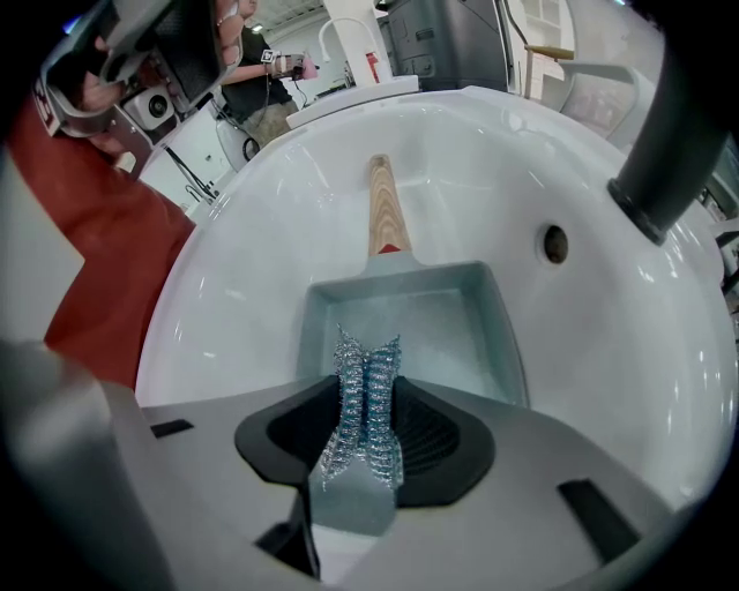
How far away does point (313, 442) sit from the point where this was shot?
68 millimeters from the camera.
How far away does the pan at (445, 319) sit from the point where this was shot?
138 millimeters from the camera.
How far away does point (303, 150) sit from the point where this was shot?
193 millimeters from the camera.
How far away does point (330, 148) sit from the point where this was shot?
194 millimeters from the camera.
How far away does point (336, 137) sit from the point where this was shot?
185 millimeters from the camera.
